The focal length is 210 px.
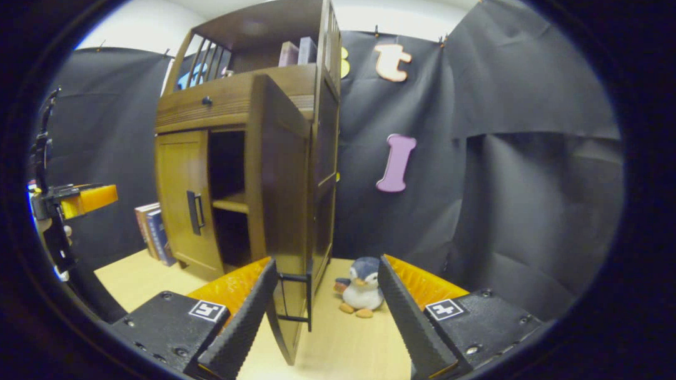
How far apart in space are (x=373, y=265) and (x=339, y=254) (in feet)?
2.01

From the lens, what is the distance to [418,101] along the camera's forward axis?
0.85 metres

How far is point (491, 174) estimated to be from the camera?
0.59 m

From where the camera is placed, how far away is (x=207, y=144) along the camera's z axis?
0.44 m

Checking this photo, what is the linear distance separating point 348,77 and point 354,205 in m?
0.76

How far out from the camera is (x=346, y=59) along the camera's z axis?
2.758 ft

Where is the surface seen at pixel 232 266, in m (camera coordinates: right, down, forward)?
(-0.351, 0.299, 0.561)

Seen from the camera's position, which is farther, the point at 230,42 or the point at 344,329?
the point at 230,42

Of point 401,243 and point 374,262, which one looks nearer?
point 374,262

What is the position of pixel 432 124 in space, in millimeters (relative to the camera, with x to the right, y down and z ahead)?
(481, -369, 876)

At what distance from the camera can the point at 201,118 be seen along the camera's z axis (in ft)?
1.36

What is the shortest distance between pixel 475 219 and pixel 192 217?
103.3 cm

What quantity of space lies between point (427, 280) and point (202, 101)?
0.59 metres

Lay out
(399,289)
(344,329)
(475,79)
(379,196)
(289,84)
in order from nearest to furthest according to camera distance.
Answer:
(399,289), (289,84), (344,329), (475,79), (379,196)

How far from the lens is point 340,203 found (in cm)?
100.7

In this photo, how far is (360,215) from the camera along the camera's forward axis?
3.316 feet

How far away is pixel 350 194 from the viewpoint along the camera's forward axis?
992 millimetres

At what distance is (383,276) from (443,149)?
3.105 ft

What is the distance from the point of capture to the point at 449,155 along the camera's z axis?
884 mm

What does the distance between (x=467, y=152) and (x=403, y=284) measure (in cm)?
95.2

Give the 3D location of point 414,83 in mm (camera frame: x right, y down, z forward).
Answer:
(409, -621, 848)

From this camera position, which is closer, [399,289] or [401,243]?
[399,289]

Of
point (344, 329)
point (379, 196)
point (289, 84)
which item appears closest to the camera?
point (289, 84)
